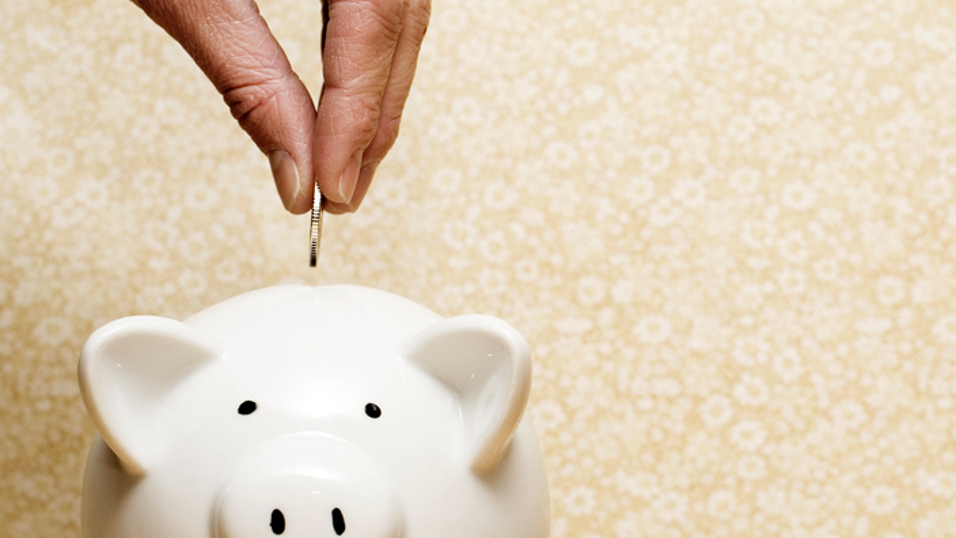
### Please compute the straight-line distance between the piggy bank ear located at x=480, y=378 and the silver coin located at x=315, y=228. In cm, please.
6.7

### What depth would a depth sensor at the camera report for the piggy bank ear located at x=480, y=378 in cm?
34.0

